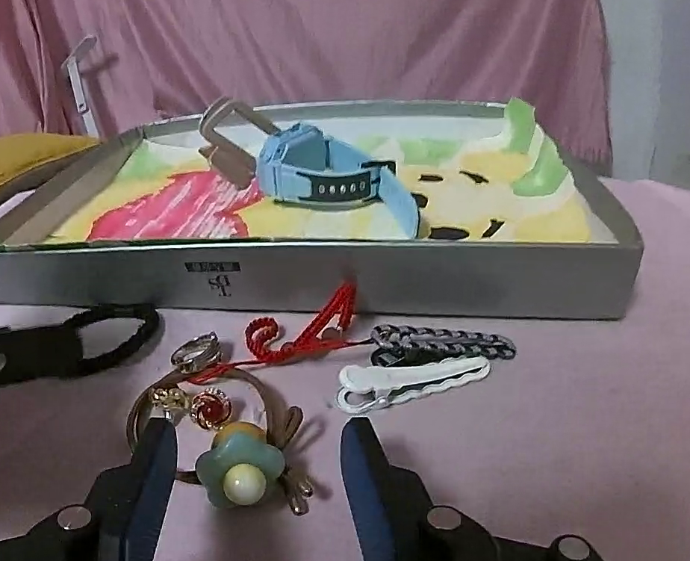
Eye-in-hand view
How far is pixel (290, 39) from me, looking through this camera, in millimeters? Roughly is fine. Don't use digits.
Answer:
One thousand one hundred twenty-nine millimetres
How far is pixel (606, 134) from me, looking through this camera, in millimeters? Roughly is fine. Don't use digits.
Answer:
One thousand one hundred four millimetres
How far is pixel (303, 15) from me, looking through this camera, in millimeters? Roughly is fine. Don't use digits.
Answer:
One thousand eighty-six millimetres
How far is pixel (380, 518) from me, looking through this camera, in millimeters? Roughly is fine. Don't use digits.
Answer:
Seventy-six millimetres
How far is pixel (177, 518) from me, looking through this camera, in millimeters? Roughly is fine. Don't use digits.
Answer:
One hundred sixteen millimetres
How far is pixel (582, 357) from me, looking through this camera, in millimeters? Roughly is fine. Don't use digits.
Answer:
One hundred sixty-six millimetres
